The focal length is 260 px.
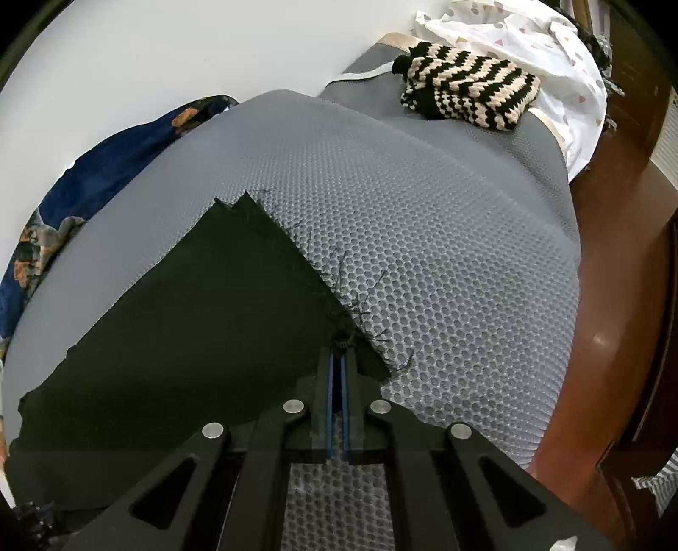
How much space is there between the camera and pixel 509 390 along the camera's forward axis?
9.3 centimetres

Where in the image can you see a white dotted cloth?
(529, 38)

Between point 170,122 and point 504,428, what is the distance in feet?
1.907

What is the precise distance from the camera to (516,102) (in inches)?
9.65

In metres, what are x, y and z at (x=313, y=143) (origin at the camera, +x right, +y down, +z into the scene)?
(-0.021, -0.126, 0.206)

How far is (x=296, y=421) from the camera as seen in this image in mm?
73

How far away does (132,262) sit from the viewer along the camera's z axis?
18.5 centimetres

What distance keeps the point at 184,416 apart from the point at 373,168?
0.680 ft

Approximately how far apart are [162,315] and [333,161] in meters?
0.171

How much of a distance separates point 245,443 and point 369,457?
0.037 metres

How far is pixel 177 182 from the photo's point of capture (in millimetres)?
240

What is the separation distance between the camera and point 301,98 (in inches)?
11.23

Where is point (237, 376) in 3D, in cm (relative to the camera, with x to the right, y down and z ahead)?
(-5.5, 4.9, 13.1)

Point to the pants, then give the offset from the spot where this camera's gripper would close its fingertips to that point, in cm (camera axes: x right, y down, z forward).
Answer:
(203, 313), offset (-8.7, -1.9, 2.3)

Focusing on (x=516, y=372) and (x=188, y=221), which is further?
(x=188, y=221)

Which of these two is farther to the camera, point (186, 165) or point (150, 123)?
point (150, 123)

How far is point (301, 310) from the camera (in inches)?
5.58

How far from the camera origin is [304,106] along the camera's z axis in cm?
26.4

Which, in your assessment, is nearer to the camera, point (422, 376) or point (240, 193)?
point (422, 376)
